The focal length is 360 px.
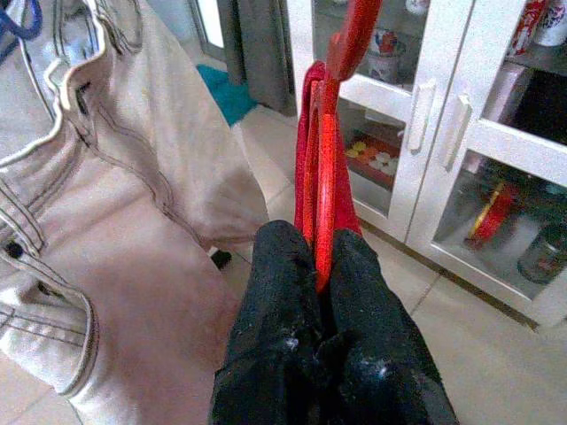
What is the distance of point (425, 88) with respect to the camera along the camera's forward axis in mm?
646

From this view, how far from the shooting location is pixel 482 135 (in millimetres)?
659

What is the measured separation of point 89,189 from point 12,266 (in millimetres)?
70

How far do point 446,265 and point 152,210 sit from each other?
0.859 m

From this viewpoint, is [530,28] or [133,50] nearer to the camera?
[133,50]

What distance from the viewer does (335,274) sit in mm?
74

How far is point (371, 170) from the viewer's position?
109.8 centimetres

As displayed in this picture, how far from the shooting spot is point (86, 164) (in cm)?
25.7

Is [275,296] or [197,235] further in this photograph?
[197,235]

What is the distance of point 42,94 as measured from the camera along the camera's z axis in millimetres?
234

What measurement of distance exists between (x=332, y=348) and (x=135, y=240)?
274mm

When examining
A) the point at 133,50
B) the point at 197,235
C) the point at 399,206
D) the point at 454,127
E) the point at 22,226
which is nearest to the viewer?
the point at 22,226

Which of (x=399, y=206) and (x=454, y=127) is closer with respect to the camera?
(x=454, y=127)

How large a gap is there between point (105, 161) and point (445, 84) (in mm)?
571

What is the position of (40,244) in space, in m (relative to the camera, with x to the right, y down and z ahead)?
(-0.155, 0.023, 0.228)

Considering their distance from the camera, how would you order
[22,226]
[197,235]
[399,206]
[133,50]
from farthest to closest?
[399,206] → [197,235] → [133,50] → [22,226]

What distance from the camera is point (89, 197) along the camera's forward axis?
26.0 cm

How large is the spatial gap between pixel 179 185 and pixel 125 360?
19.0 centimetres

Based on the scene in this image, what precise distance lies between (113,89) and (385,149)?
36.86 inches

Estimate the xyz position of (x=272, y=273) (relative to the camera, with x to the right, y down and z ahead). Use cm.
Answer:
(-0.2, 1.2, 6.9)

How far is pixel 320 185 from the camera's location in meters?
0.082

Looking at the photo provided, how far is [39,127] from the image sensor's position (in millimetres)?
230

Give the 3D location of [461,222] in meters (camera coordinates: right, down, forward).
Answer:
(0.465, 0.037, 0.936)
